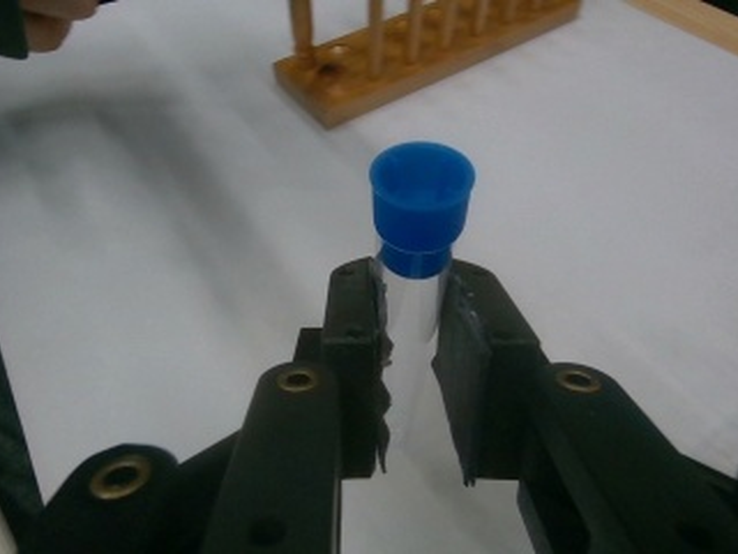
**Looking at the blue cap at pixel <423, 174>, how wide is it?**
Somewhere near 1.3 centimeters.

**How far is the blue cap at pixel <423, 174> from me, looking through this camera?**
About 6.9 centimeters.

